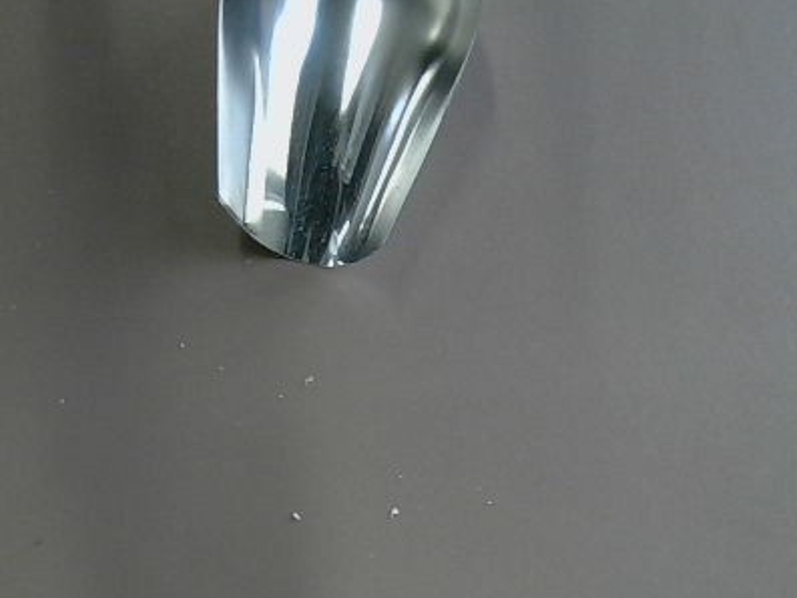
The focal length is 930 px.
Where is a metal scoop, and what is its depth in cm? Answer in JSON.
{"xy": [344, 81], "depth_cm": 35.9}
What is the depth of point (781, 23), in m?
0.373
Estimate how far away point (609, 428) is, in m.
0.371
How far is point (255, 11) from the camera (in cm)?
35.2
